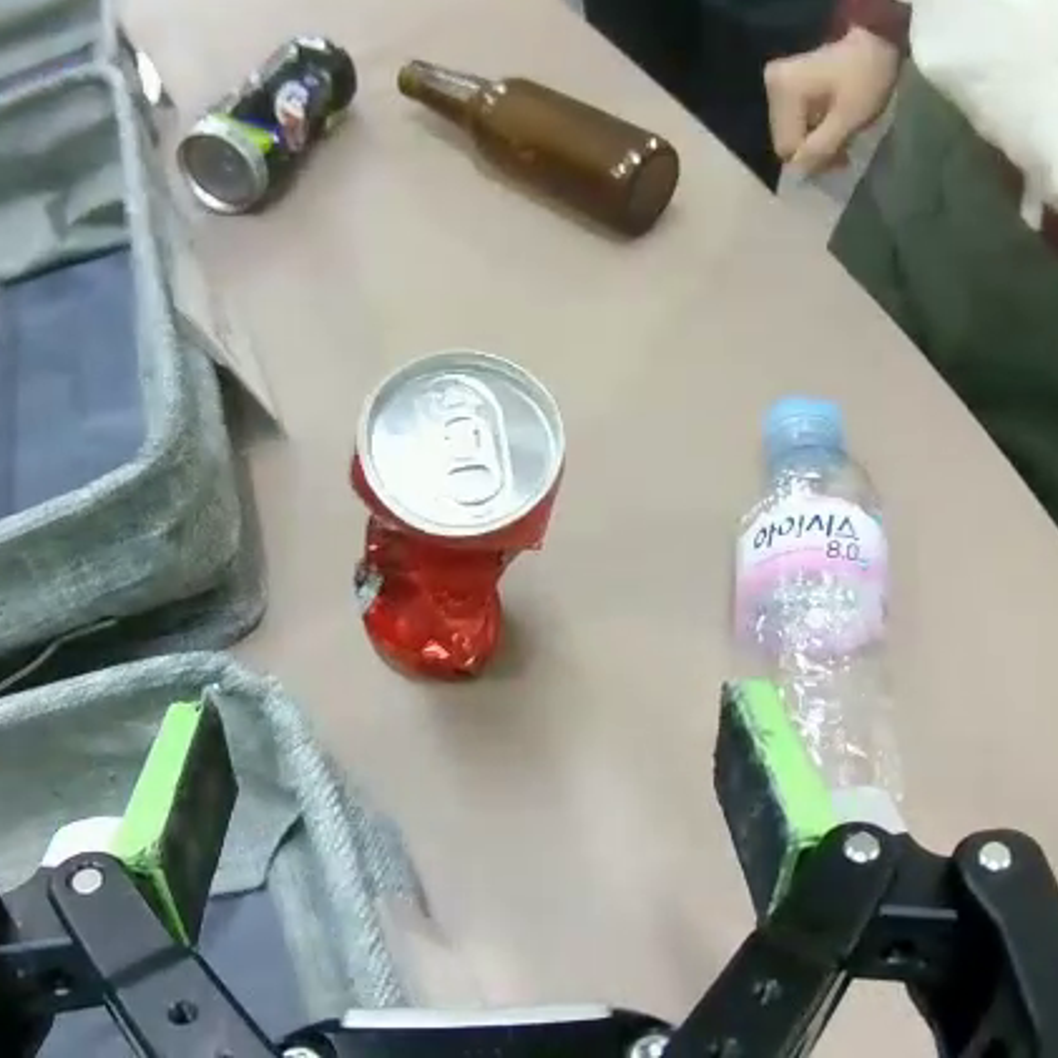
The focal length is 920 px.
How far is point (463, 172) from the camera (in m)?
0.514
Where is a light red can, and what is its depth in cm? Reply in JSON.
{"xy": [458, 441], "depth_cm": 22.6}
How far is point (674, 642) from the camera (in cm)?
31.6
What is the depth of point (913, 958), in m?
0.087
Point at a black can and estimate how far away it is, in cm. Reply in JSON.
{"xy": [239, 154], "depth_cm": 46.9}
